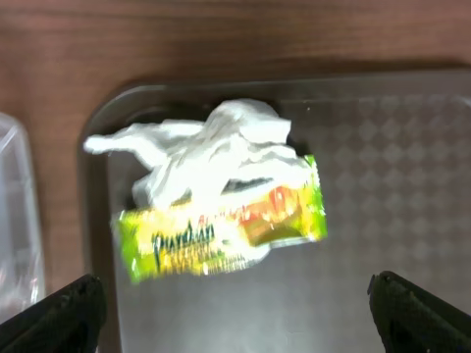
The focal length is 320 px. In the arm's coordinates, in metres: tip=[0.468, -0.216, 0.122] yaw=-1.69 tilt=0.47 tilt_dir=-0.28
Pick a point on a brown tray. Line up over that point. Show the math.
Brown tray: pixel (411, 135)
Going straight down, the gripper lands at: (220, 231)
Error right in the picture: about 0.131 m
Error up in the picture: about 0.064 m
Picture right, in the arm's axes = (cos(yaw), sin(yaw)) = (cos(-1.69), sin(-1.69)) = (-0.119, -0.993)
Picture up, in the arm's axes = (-sin(yaw), cos(yaw)) = (0.993, -0.119)
Move = error right * picture right + error up * picture up = 0.131 * (-0.119, -0.993) + 0.064 * (0.993, -0.119) = (0.048, -0.138) m
New position = tip + move = (0.468, -0.216) + (0.048, -0.138) = (0.516, -0.354) m
Distance to move = sqrt(0.048^2 + (-0.138)^2) = 0.146 m
Lined up to begin with (within 0.02 m)? 0.146 >= 0.02, so no
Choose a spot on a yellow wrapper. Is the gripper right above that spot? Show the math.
Yellow wrapper: pixel (190, 238)
Going straight down, the gripper lands at: (220, 231)
Error right in the picture: about -0.018 m
Error up in the picture: about -0.004 m
Picture right, in the arm's axes = (cos(yaw), sin(yaw)) = (cos(-1.69), sin(-1.69)) = (-0.119, -0.993)
Picture up, in the arm's axes = (-sin(yaw), cos(yaw)) = (0.993, -0.119)
Move = error right * picture right + error up * picture up = -0.018 * (-0.119, -0.993) + (-0.004) * (0.993, -0.119) = (-0.002, 0.018) m
New position = tip + move = (0.468, -0.216) + (-0.002, 0.018) = (0.466, -0.198) m
Distance to move = sqrt((-0.002)^2 + 0.018^2) = 0.018 m
Lined up (within 0.02 m)? 0.018 < 0.02, so yes
